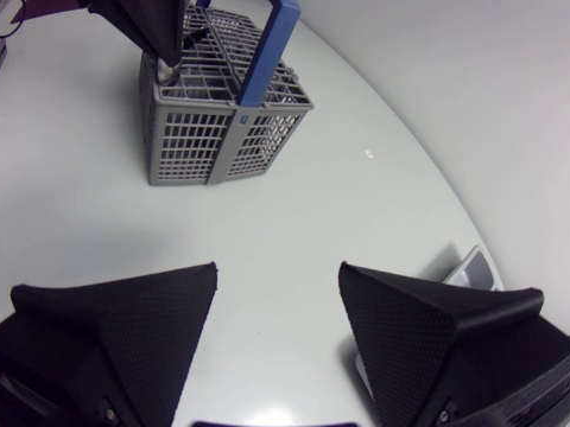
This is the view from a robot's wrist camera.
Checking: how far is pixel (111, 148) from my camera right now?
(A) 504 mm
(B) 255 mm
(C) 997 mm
B

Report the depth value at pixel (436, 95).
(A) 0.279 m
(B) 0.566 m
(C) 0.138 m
B

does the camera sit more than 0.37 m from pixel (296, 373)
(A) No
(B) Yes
A

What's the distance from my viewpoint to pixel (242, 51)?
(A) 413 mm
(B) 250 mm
B

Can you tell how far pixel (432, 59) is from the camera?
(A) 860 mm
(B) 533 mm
B

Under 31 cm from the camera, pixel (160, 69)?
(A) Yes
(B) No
A

